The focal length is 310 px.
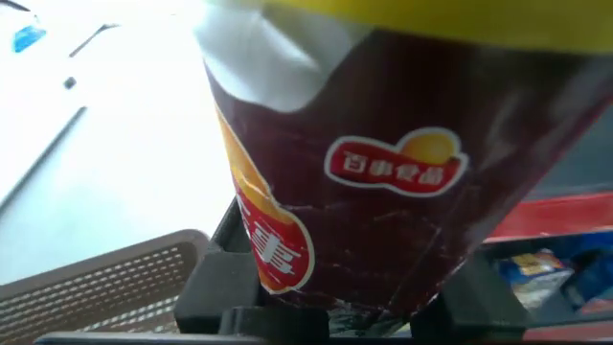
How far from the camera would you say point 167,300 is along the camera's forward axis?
1.352ft
